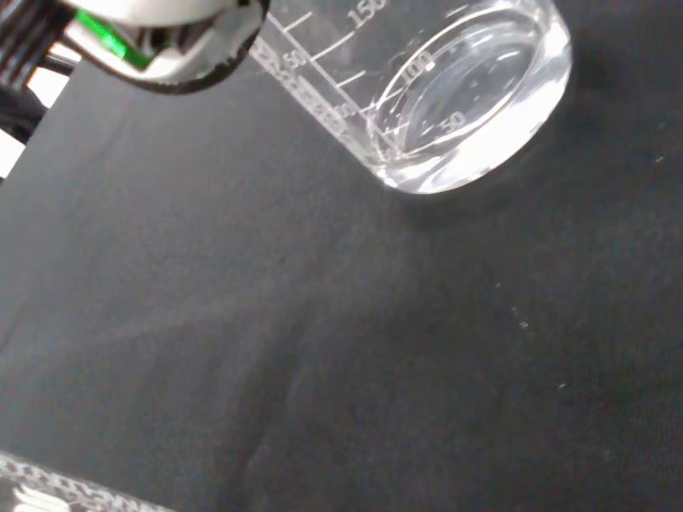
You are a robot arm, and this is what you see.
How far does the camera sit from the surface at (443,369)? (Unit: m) 0.145 metres.
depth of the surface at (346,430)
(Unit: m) 0.155 metres.
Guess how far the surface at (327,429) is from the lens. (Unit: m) Roughly 0.159 metres from the viewpoint.
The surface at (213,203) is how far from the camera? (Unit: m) 0.274 metres, roughly.
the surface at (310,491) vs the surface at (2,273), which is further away Probably the surface at (2,273).
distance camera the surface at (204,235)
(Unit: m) Its depth is about 0.263 metres.
